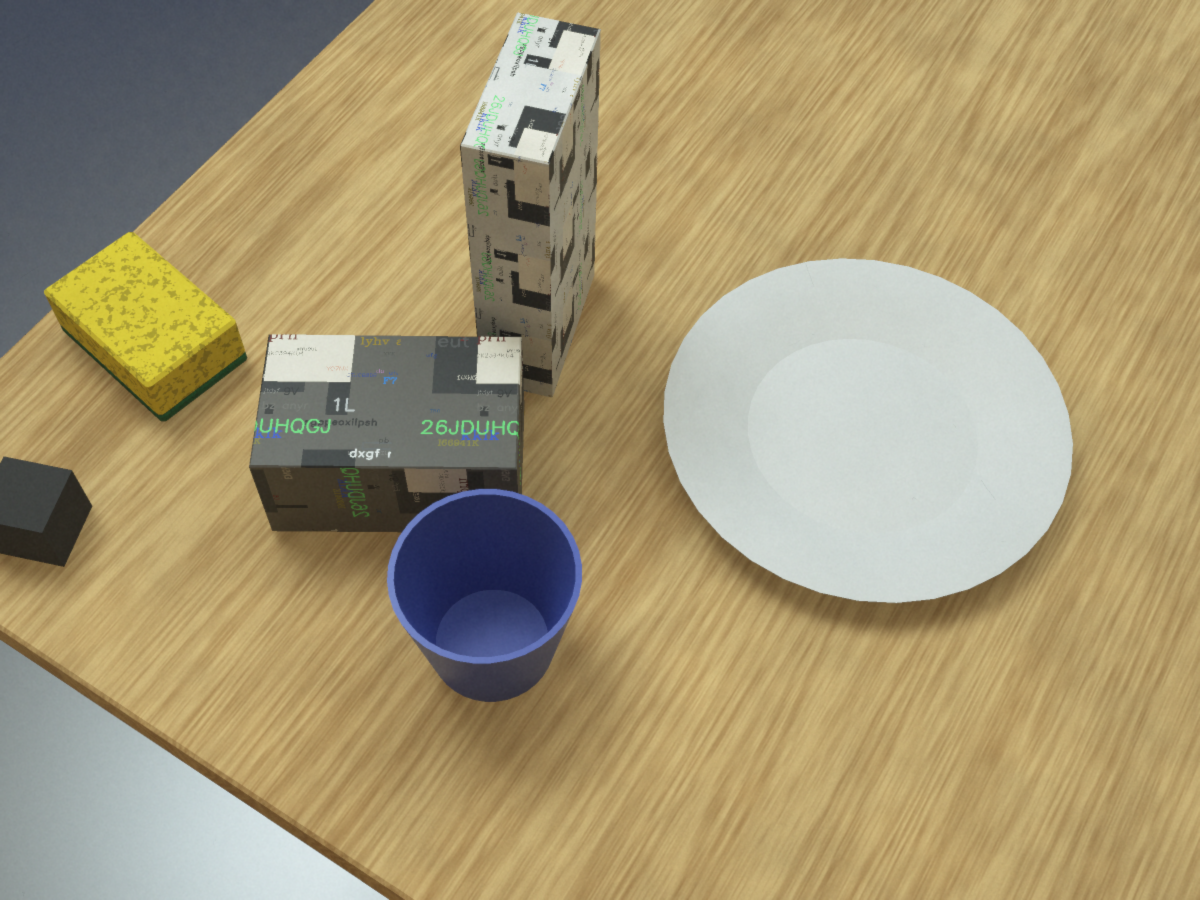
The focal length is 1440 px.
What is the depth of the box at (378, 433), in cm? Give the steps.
Physical size ≈ 13.2 cm
Edge pixels: (254, 432), (523, 435)
Size in the image = √((523 - 254)² + (435 - 432)²) = 269 px
Distance = focal length · physical size / size in the image = 1440 · 13.2 / 269 = 70.7 cm
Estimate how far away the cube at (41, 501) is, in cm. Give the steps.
Physical size ≈ 5.0 cm
Edge pixels: (30, 559), (49, 466)
Size in the image = √((49 - 30)² + (559 - 466)²) = 95 px
Distance = focal length · physical size / size in the image = 1440 · 5.0 / 95 = 75.8 cm
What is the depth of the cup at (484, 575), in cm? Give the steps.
Physical size ≈ 9.3 cm
Edge pixels: (432, 504), (549, 664)
Size in the image = √((549 - 432)² + (664 - 504)²) = 198 px
Distance = focal length · physical size / size in the image = 1440 · 9.3 / 198 = 67.6 cm
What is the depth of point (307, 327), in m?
0.825
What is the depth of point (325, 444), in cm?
70.5
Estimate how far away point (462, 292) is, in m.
0.840
